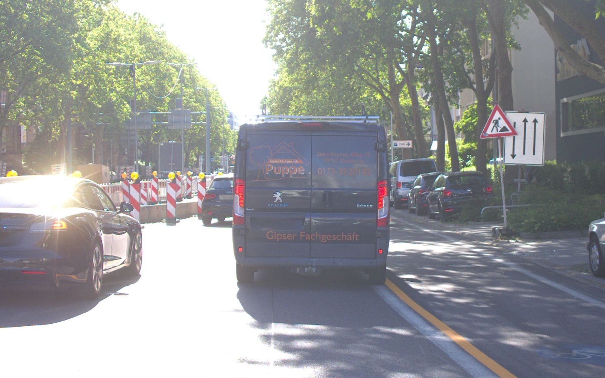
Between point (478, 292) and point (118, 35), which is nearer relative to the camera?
point (478, 292)

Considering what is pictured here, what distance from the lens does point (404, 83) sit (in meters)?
67.9

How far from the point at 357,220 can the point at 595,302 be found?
3077 mm

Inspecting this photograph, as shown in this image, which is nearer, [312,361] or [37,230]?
[312,361]

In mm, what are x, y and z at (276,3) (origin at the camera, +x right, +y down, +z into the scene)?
(-1563, -11123, 65754)

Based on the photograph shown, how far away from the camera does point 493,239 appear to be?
2419cm

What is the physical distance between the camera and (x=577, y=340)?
1026 cm

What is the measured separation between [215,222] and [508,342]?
21.1 metres

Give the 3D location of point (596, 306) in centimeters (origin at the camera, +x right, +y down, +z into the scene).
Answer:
(351, 139, 1300)

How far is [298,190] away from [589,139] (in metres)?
42.6

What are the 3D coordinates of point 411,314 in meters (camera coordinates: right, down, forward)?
(1.20, 1.36, 11.93)

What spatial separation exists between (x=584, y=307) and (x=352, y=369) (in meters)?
5.24

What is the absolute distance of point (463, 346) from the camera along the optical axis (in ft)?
31.9

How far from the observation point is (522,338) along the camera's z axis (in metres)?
10.2

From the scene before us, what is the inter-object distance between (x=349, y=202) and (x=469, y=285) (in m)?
2.68

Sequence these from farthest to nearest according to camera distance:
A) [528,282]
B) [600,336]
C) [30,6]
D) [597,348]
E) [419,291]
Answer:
[30,6] > [528,282] > [419,291] > [600,336] > [597,348]

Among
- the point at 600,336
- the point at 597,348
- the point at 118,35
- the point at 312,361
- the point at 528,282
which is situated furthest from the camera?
the point at 118,35

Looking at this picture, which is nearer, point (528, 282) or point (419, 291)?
point (419, 291)

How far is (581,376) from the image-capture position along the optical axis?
841 cm

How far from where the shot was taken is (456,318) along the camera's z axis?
1162 cm

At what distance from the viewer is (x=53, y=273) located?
1144 cm

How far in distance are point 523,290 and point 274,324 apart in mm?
4628

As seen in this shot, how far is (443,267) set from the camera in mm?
17786
